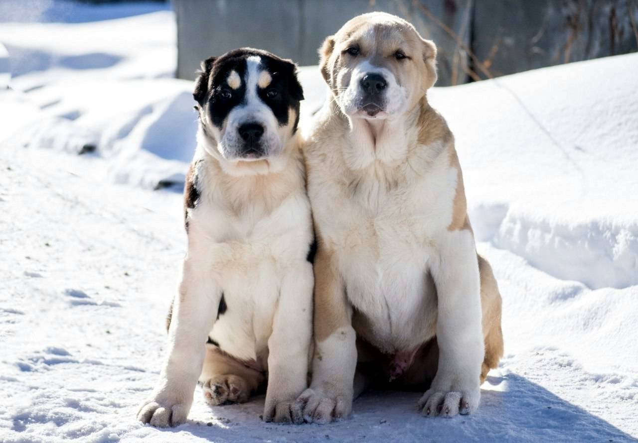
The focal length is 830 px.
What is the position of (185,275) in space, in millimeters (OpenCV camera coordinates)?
(-670, 268, 4164)

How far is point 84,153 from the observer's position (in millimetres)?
9367

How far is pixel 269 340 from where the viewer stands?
418cm

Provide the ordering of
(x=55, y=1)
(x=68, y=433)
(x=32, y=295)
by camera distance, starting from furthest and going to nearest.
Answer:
(x=55, y=1), (x=32, y=295), (x=68, y=433)

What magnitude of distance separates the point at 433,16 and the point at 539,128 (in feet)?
13.6

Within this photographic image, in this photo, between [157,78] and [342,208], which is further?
[157,78]

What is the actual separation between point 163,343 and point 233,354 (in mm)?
973

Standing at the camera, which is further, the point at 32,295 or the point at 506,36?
the point at 506,36

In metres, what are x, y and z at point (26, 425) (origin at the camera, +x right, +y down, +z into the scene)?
(-1.31, 0.91, 3.73)

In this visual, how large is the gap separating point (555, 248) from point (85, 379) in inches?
130

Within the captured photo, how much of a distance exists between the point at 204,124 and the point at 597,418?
8.16 ft

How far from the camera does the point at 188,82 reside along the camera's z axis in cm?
1113

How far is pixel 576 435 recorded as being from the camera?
3.86 metres

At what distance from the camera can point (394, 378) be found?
15.3 ft

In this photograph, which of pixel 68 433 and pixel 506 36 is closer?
pixel 68 433

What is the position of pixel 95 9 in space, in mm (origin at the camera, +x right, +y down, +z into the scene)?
(-6627, -6316, 24703)

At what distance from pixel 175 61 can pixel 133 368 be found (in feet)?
35.1

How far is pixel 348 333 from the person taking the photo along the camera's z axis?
424 cm

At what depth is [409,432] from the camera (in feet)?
12.6

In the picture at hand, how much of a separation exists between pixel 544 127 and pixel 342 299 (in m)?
3.61

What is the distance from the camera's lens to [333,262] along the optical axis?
14.0 feet

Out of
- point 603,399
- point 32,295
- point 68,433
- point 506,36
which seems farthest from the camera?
point 506,36

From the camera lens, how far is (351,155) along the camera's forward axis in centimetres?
436
